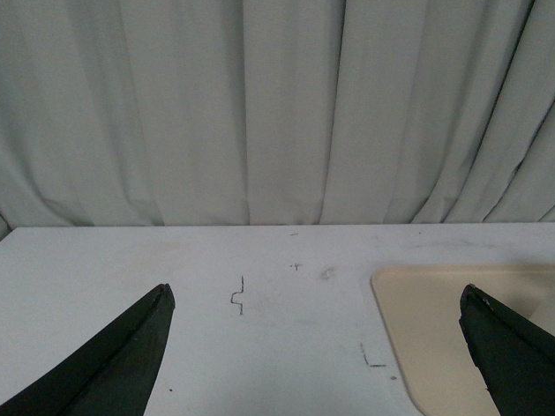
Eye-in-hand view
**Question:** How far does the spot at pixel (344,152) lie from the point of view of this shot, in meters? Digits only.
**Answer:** 0.505

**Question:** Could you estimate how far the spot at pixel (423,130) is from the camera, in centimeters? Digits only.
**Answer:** 50.5

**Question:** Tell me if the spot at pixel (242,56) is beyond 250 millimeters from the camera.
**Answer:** Yes

